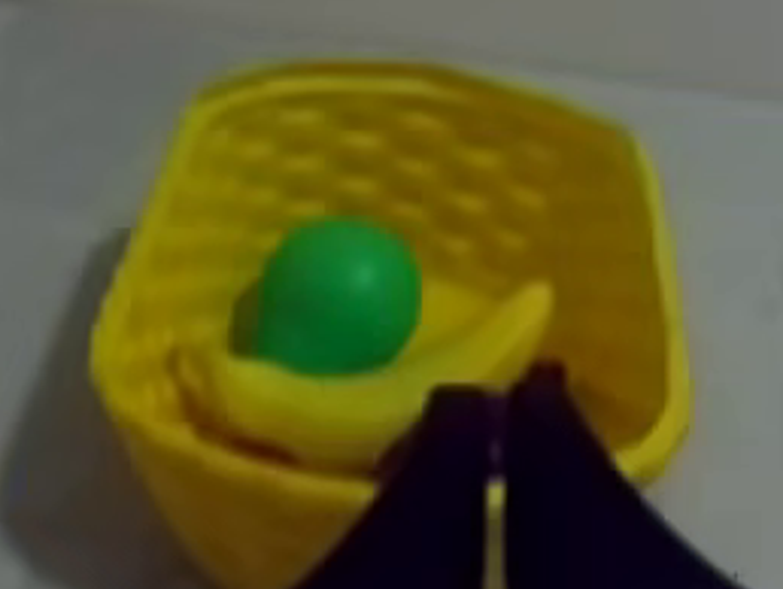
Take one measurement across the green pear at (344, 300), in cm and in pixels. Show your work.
True size ~ 6.5 cm
Opposite edges: (262, 273), (417, 325)
Size in the image = sqrt((417 - 262)**2 + (325 - 273)**2) = 163 px
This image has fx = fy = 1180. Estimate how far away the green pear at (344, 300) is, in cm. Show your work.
Depth = focal length * true size / size in the image = 1180 * 6.5 / 163 = 47.1 cm
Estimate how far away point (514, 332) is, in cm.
46.2
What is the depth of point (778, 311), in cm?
55.9
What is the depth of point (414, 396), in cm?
43.5
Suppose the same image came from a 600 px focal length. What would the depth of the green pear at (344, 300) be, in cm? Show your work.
Depth = focal length * true size / size in the image = 600 * 6.5 / 163 = 23.9 cm
